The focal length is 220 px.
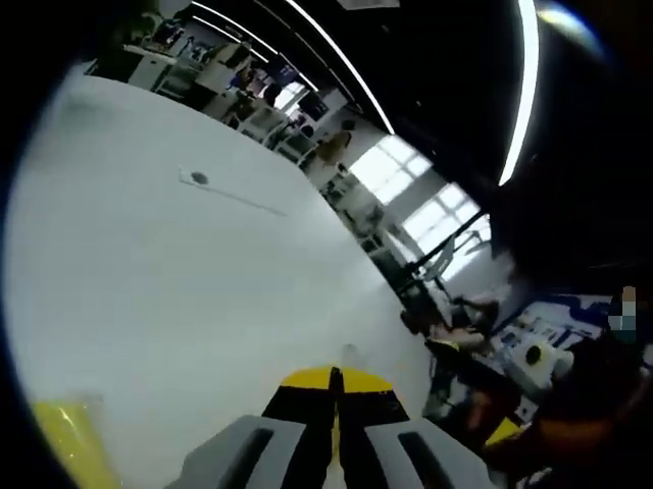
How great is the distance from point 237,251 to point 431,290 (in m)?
0.799

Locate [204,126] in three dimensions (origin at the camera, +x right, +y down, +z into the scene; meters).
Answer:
(-0.438, -0.457, 0.503)

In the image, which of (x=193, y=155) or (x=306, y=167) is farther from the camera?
(x=306, y=167)

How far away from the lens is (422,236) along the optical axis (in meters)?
4.286

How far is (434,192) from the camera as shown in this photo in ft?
13.918

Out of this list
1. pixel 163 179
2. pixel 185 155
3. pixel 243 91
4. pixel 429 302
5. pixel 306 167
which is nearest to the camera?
pixel 163 179

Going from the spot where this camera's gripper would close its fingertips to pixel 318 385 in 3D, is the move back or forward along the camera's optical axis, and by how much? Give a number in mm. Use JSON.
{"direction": "back", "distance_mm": 38}

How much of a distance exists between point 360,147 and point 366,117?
1067 mm

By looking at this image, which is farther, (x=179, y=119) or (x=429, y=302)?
(x=429, y=302)

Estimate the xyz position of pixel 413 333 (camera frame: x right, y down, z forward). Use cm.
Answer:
(25.5, 23.0, 66.4)

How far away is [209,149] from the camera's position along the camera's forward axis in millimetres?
436

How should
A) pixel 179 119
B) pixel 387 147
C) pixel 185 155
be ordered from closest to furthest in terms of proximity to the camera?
pixel 185 155 < pixel 179 119 < pixel 387 147

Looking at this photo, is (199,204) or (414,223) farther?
(414,223)

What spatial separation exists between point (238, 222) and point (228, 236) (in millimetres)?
57

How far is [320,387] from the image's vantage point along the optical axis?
0.277ft

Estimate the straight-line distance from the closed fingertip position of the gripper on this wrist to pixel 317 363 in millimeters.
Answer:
173

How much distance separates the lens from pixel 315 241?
22.12 inches

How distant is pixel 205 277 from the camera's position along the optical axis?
0.224 metres

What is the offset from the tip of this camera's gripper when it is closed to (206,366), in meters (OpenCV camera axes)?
(-0.118, 0.043, 0.033)

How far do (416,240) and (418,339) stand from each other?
399.8 centimetres

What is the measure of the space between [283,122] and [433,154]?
11.623 ft

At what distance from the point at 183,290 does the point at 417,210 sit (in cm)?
476.2

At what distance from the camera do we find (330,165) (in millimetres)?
3241

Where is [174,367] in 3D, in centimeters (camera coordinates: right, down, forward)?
(-13.9, 8.8, 13.0)

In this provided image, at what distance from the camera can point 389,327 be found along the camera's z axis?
0.549 metres

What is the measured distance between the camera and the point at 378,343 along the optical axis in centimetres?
44.0

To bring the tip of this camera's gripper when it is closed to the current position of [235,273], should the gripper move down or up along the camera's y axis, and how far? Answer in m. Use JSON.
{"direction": "up", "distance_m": 0.039}
